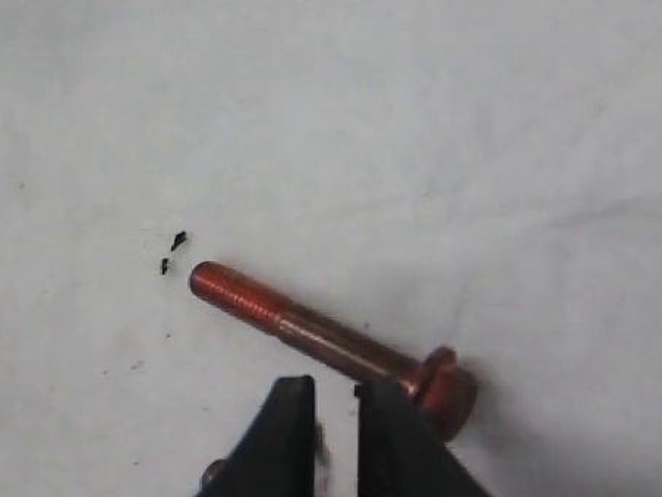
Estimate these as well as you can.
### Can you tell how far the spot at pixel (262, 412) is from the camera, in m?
0.11

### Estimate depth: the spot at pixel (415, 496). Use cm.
9

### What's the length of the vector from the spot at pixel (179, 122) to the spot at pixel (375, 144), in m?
0.06

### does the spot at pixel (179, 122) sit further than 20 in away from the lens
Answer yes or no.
no

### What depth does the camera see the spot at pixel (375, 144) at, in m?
0.17

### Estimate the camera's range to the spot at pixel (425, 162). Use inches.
7

